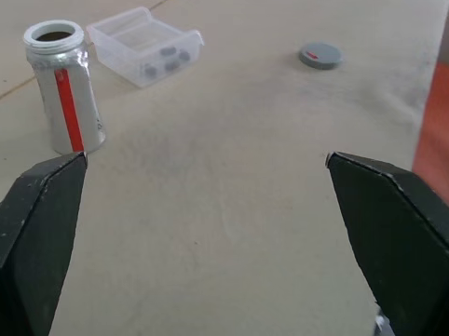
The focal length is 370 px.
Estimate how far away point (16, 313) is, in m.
0.063
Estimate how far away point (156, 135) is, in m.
0.335
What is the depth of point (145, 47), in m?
0.461
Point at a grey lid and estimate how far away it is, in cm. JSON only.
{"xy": [320, 56], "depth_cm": 43.4}
